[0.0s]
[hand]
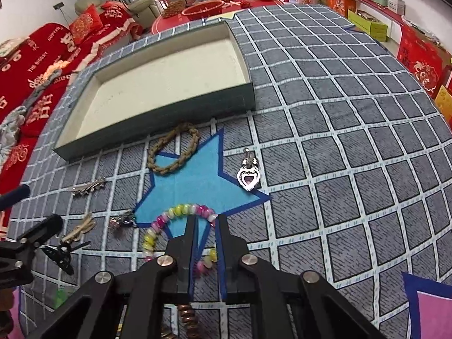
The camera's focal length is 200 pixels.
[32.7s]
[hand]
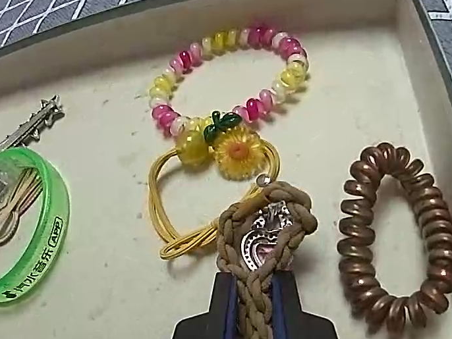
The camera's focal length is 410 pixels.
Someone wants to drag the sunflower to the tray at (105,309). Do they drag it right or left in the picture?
Left

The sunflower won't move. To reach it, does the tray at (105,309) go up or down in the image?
Up

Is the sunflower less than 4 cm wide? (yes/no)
Yes

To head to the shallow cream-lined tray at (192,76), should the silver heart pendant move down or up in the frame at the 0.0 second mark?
Up

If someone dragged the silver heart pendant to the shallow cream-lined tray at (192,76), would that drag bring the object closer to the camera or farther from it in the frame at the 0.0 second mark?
Farther

